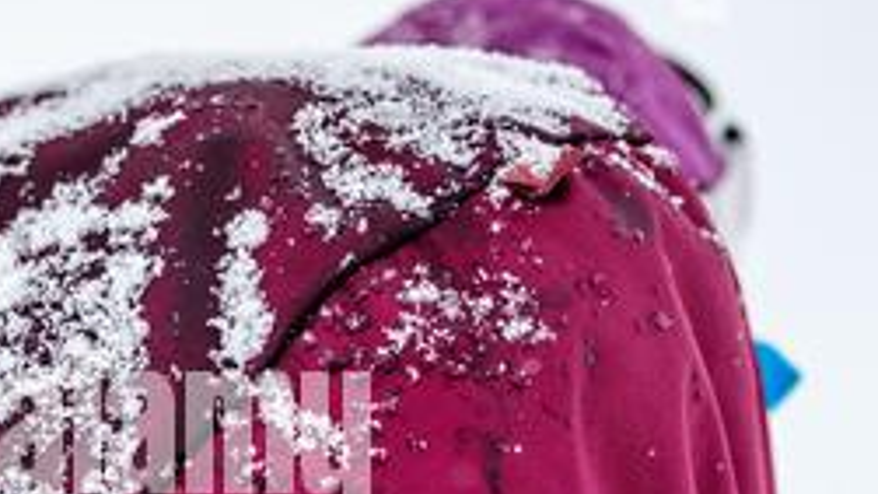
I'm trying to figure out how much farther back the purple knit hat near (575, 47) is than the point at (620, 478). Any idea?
417mm
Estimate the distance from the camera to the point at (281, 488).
872mm
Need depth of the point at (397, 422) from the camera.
878mm
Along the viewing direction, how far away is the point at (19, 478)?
899mm
